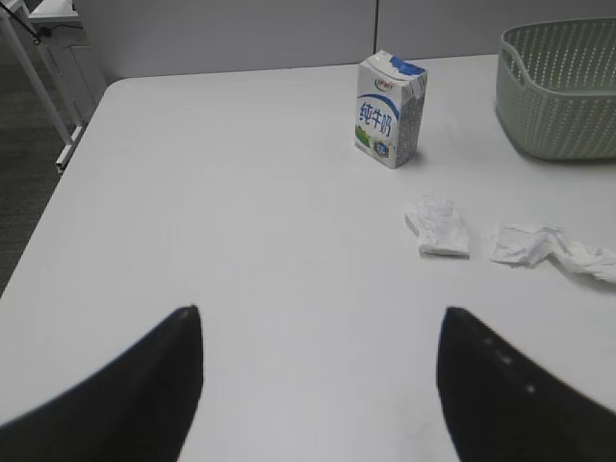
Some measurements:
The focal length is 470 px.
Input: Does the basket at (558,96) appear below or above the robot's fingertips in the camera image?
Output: above
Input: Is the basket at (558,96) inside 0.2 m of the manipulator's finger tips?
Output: no
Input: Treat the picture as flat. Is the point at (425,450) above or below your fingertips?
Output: below
